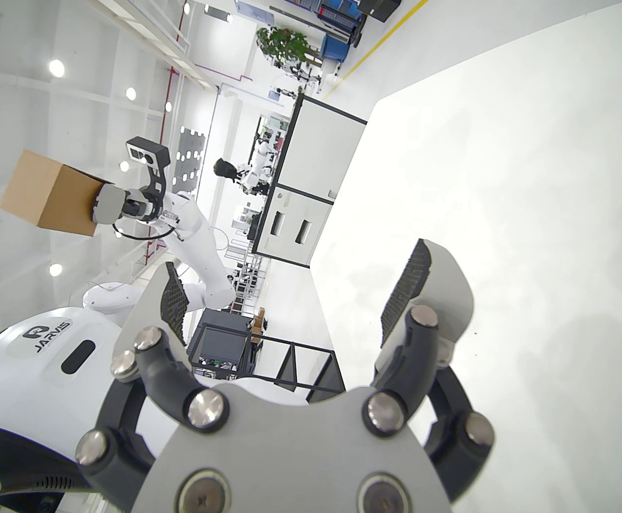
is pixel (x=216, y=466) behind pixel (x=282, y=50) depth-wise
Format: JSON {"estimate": false}
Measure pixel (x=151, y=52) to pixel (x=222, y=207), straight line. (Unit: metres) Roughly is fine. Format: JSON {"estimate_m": 3.6}
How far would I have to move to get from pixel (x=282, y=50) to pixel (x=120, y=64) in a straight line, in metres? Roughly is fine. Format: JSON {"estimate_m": 3.1}
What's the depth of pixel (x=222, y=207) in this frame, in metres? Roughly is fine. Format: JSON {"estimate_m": 5.9}
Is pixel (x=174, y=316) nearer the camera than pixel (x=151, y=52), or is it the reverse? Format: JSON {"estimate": "pixel (x=174, y=316)"}
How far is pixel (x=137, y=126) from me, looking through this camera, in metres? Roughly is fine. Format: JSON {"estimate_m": 4.8}
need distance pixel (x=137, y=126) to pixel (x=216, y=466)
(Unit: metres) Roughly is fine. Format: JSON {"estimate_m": 6.8}
